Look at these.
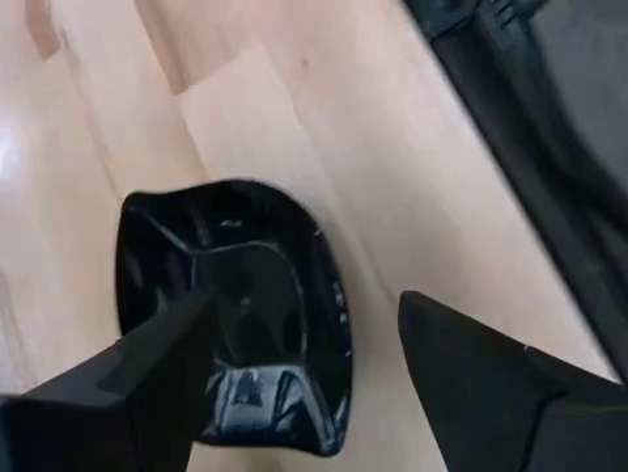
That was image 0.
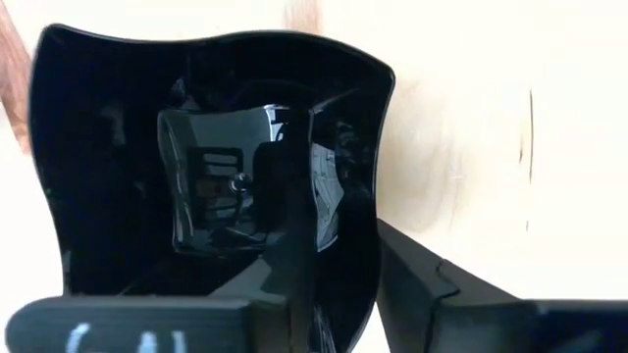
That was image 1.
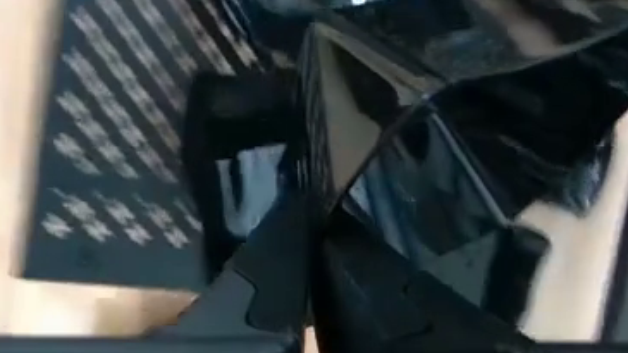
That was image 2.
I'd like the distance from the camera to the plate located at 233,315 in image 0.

15.3 cm

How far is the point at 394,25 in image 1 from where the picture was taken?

10.5 cm

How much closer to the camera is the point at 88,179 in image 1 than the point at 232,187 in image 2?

13.1 cm

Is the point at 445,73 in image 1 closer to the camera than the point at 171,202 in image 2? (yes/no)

Yes

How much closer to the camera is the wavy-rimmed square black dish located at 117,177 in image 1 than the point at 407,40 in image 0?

5.7 cm

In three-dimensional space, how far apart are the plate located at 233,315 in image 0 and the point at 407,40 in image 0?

11.7 cm

